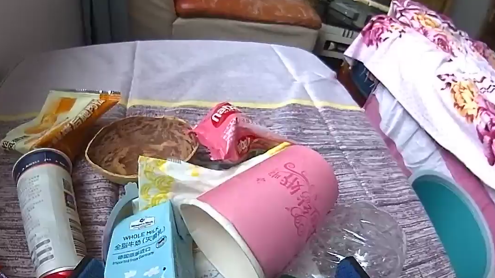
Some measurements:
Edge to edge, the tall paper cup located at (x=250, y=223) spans 5.8 cm.
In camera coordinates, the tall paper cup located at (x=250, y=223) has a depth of 14.0 cm.
